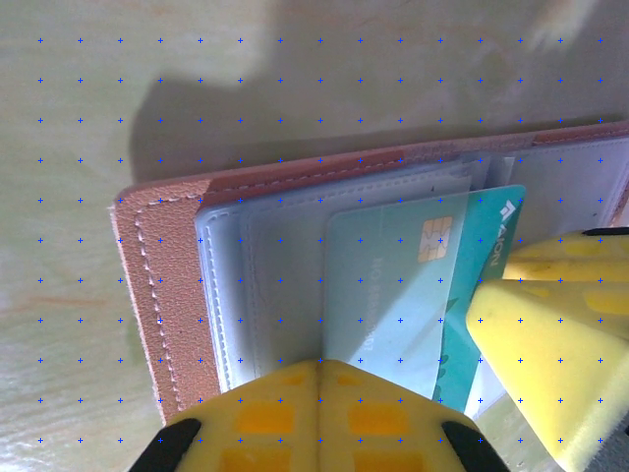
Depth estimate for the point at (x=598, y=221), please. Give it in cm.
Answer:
13.7 cm.
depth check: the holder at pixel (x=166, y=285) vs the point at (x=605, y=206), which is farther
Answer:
The point at (x=605, y=206).
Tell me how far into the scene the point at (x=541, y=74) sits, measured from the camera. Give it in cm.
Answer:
9.8 cm.
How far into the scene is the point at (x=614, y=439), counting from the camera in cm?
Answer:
7.3 cm.
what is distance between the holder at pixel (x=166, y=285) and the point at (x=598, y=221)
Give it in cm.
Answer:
14.6 cm.
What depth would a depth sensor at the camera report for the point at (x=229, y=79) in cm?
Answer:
6.5 cm.
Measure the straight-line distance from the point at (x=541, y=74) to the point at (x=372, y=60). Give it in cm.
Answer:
5.2 cm.
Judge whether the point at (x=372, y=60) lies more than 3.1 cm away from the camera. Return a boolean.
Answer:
True
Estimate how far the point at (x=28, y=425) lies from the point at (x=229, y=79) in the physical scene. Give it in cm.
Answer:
7.7 cm.
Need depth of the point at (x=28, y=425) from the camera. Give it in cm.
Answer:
7.5 cm.
